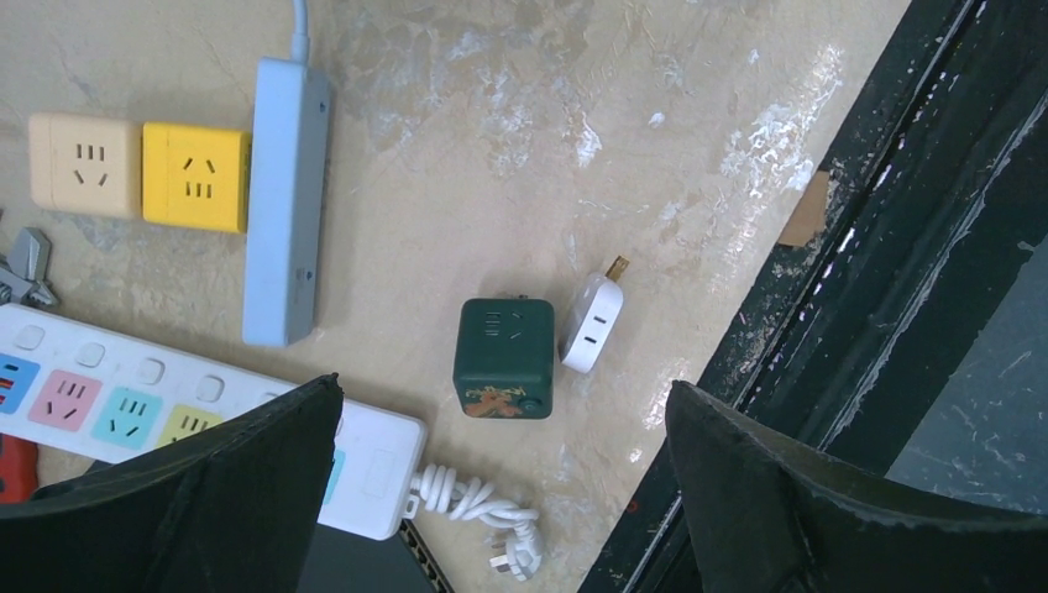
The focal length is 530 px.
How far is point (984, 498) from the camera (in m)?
0.37
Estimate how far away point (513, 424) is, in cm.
37.9
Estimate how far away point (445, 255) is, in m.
0.36
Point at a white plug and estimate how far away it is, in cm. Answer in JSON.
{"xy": [598, 302], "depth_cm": 29.8}
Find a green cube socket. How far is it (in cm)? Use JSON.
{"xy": [503, 351], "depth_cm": 30.3}
